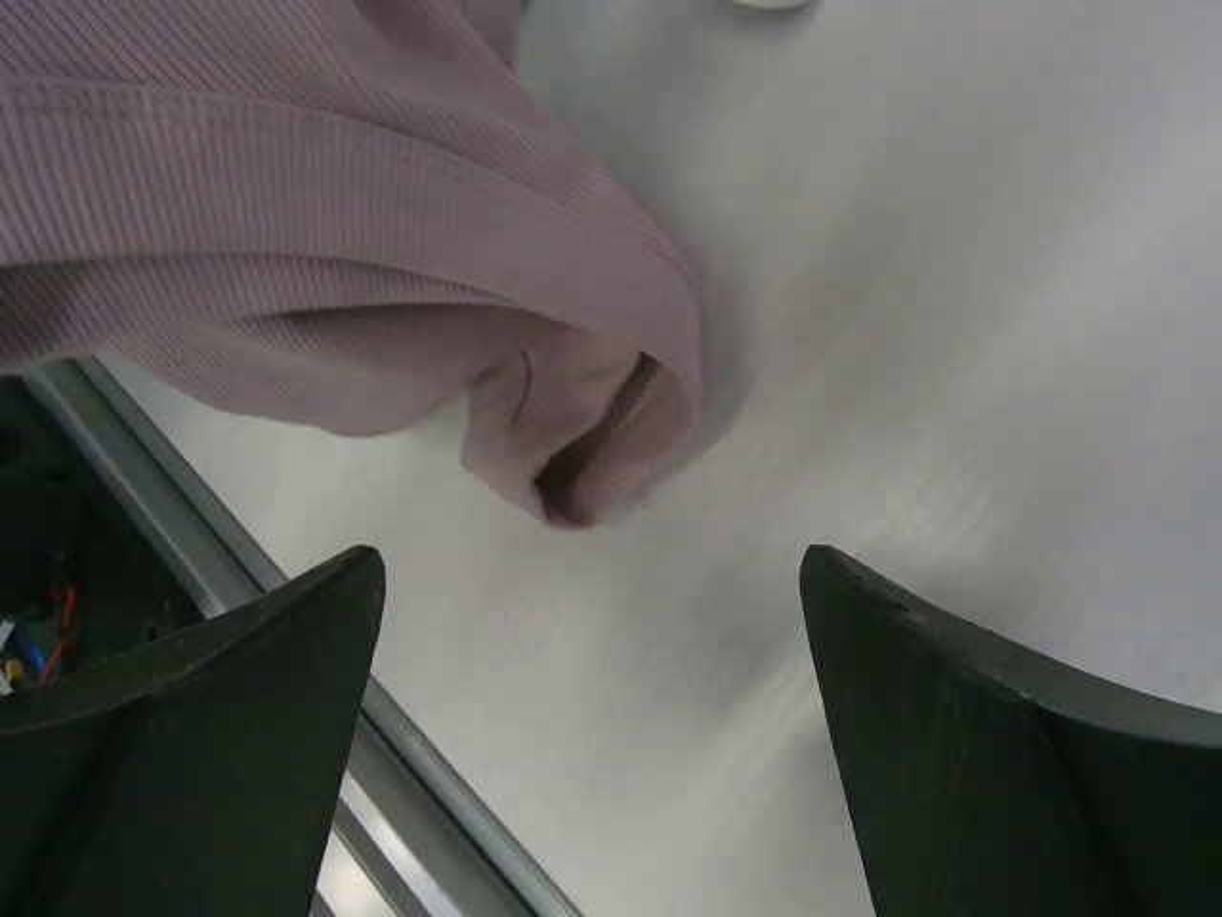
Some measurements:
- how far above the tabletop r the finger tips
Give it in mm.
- 53 millimetres
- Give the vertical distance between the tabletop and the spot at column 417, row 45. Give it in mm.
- 90 millimetres
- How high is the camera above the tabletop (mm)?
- 184 millimetres
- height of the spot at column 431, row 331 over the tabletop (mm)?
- 53 millimetres
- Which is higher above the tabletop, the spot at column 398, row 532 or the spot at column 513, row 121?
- the spot at column 513, row 121
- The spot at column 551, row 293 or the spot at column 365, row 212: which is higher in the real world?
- the spot at column 365, row 212
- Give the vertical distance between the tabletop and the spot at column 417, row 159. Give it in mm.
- 93 millimetres
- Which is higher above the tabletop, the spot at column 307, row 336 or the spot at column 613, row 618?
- the spot at column 307, row 336
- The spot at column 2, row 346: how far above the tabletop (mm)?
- 127 millimetres
